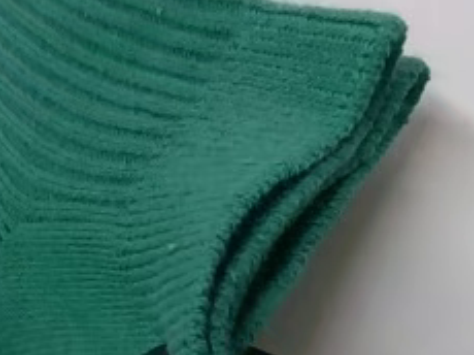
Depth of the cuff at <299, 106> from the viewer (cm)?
9.4 centimeters.

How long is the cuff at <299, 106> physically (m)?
0.042 meters.

